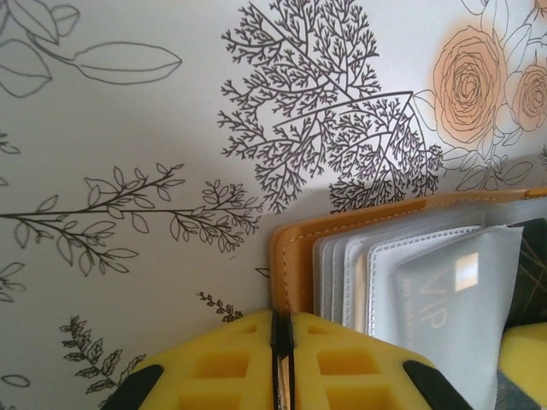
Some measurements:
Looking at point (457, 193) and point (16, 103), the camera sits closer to point (16, 103).
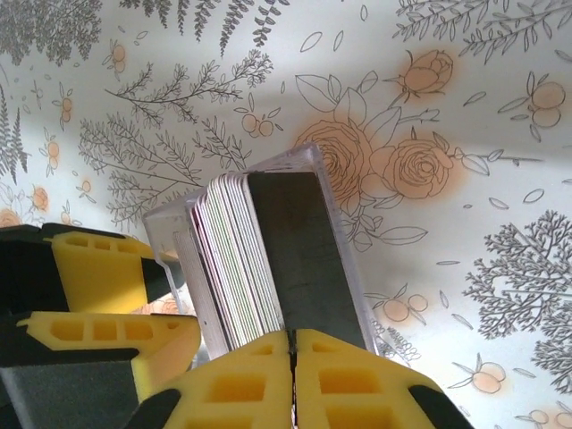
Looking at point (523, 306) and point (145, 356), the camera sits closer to point (145, 356).
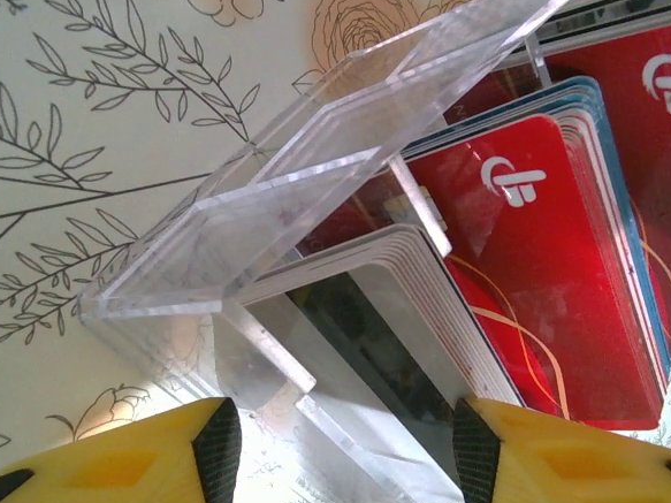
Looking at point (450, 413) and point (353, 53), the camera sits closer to point (450, 413).
